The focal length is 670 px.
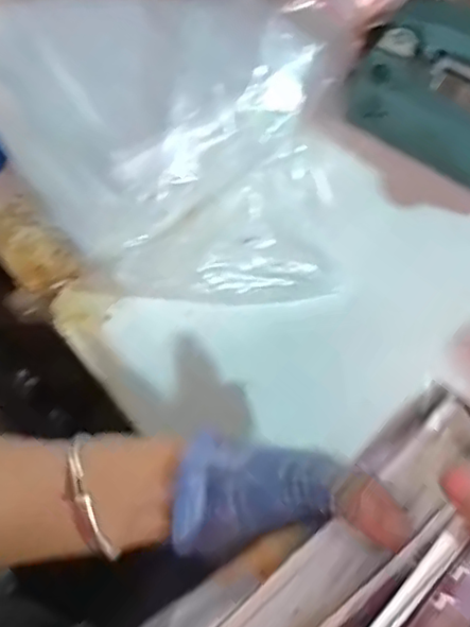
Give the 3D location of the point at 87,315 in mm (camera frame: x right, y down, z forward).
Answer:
(-113, 0, 521)

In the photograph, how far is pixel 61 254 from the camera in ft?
1.750

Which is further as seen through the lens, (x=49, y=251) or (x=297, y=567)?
(x=49, y=251)

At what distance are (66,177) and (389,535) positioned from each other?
372 mm

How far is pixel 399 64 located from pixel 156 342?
0.279m

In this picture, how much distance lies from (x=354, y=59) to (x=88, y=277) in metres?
0.270

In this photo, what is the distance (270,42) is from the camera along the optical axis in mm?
492

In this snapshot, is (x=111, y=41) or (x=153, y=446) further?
(x=111, y=41)

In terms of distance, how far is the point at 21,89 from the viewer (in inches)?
20.74

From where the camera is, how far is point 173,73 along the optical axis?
46.0 cm

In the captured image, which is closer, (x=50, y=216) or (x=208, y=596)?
(x=208, y=596)

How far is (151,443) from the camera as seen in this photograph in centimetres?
34.4

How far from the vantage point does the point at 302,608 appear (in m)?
0.288

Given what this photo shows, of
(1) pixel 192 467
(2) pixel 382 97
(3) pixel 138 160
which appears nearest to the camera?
(1) pixel 192 467

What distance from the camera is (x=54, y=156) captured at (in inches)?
20.77

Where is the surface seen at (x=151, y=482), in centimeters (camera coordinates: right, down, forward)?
(-4.1, 7.8, 34.0)

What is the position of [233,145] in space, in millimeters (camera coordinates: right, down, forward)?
(-1, -124, 481)

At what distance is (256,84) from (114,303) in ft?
0.648

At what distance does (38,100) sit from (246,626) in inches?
16.16

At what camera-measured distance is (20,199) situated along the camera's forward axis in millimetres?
547

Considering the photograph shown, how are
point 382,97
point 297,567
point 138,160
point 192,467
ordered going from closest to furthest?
point 297,567
point 192,467
point 138,160
point 382,97

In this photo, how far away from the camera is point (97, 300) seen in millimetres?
520

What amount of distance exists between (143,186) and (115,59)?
0.115 metres
